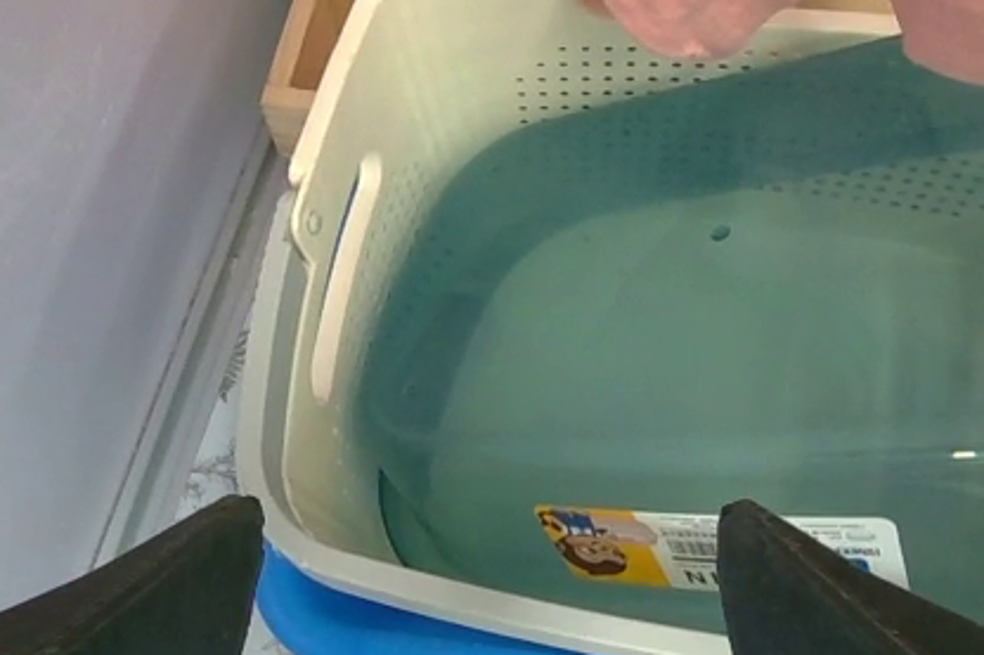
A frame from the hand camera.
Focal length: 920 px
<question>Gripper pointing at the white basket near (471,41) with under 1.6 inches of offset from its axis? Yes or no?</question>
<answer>no</answer>
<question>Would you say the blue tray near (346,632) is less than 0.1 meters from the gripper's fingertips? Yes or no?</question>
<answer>no</answer>
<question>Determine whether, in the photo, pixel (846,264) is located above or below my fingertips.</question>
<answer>Above.</answer>
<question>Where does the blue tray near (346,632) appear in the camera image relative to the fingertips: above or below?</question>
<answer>Below.</answer>
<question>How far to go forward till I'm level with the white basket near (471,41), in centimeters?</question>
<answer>Approximately 32 centimeters.</answer>
